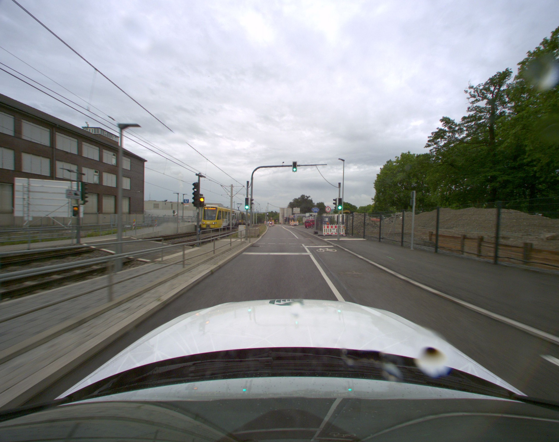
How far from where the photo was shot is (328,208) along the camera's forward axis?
21.4m

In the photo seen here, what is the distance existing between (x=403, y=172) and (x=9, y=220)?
8644cm

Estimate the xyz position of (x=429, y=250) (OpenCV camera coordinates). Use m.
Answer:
(6.89, 1.45, 9.88)

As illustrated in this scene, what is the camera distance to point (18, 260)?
26.7 ft

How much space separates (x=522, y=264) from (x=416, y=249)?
3.49 m

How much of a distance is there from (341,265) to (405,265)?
77.3 inches

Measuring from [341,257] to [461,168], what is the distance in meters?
41.7

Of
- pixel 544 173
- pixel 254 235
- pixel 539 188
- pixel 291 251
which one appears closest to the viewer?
pixel 291 251

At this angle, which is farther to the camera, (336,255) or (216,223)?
(216,223)

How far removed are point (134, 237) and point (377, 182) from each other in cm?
7524

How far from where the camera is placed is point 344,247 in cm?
1088

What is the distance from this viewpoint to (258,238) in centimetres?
1743

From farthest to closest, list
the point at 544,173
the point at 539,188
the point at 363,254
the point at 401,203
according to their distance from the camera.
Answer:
the point at 401,203
the point at 539,188
the point at 544,173
the point at 363,254

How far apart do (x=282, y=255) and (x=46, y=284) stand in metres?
7.15

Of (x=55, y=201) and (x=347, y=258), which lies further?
(x=55, y=201)

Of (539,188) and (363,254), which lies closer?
(363,254)

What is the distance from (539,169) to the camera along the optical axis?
85.8 ft

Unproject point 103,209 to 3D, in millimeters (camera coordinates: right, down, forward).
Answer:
(-35564, -2050, 41257)

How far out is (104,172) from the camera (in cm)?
4132

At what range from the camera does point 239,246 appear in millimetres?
11367

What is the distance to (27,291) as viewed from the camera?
17.0ft

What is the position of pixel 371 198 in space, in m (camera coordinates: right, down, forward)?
(33.46, -7.91, 79.13)

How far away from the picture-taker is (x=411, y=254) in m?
8.68
